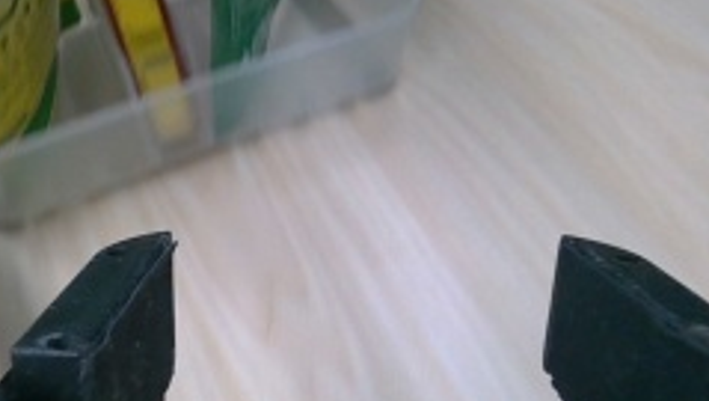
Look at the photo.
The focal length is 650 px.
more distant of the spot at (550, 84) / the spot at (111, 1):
The spot at (550, 84).
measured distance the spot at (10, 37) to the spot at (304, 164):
13 cm.
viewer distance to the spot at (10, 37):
23 cm.
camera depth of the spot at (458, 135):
31 cm.
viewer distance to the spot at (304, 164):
30 cm.
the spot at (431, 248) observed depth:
27 cm.
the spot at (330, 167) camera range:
30 cm.
